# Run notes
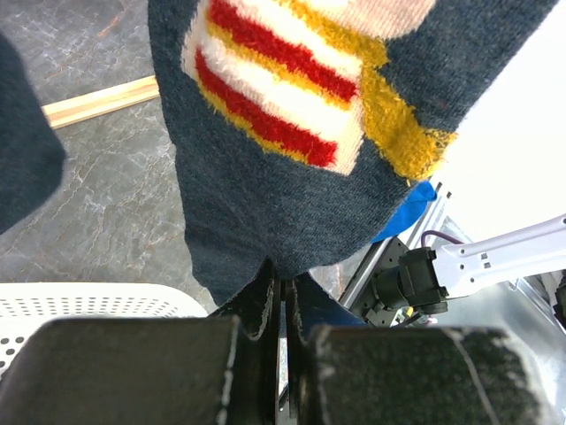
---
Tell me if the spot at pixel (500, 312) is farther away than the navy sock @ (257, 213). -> yes
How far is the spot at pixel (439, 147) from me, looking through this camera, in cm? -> 7.3
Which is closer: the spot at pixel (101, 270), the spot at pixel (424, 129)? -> spot at pixel (424, 129)
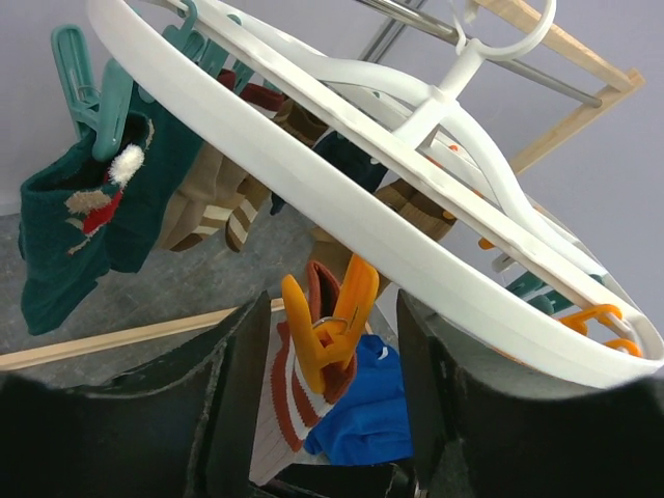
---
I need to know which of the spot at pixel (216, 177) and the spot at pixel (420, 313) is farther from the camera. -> spot at pixel (216, 177)
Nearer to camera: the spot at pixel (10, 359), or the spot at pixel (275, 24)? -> spot at pixel (10, 359)
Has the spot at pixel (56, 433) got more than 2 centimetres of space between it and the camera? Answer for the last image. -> yes
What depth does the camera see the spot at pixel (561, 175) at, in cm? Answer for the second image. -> 64.7
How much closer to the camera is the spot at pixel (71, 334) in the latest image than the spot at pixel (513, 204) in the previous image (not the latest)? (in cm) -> 14.2
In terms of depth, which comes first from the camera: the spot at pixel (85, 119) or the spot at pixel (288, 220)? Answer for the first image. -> spot at pixel (288, 220)
